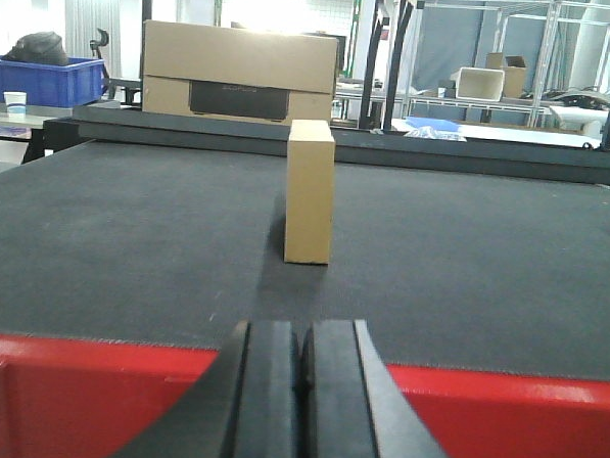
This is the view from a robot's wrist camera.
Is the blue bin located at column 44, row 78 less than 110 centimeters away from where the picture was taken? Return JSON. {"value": false}
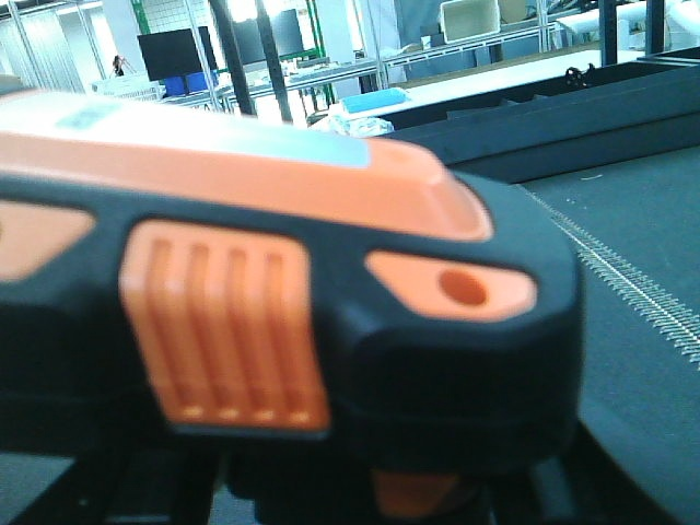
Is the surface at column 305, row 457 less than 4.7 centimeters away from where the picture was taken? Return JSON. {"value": false}
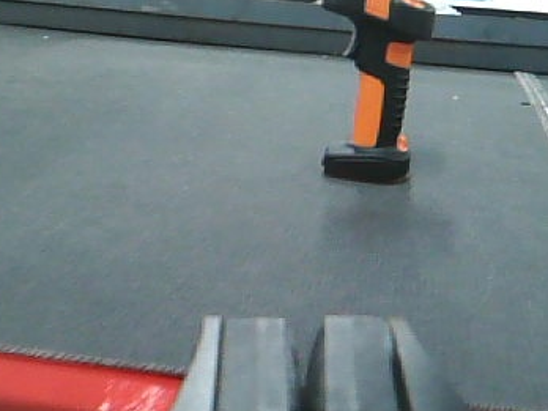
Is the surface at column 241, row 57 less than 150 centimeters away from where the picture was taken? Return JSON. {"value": true}
